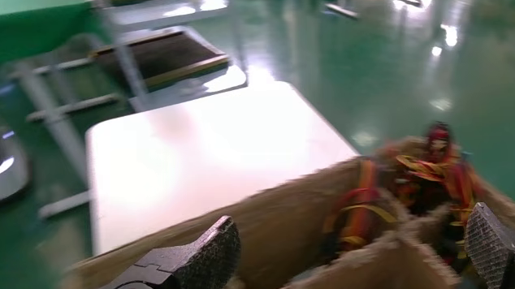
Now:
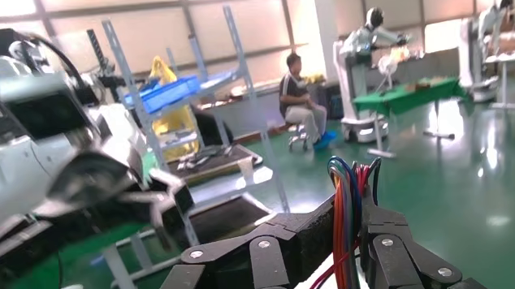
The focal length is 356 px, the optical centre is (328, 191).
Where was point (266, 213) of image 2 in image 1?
[215, 54]
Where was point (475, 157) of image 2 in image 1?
[436, 31]
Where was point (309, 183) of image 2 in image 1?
[263, 31]
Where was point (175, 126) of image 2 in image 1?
out of view
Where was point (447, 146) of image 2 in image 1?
[412, 13]
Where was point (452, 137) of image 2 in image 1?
[419, 4]
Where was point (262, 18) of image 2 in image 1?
out of view
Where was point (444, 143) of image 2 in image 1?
[410, 9]
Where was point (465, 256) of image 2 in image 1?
[410, 127]
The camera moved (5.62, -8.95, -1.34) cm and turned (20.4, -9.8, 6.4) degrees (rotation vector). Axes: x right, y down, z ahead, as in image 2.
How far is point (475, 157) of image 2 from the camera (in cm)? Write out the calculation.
In image 1: (436, 31)
Lens distortion: small
With the camera's turn undone = (436, 31) rotated by (-20.4, 9.8, -6.4) degrees = (481, 149)
Parallax in y = 149 - 157 = -8 px, too small to triangulate
Depth ≈ 356.7 cm
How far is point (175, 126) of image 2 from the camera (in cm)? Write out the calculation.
In image 1: out of view, so can't triangulate
Depth ≈ 351.2 cm
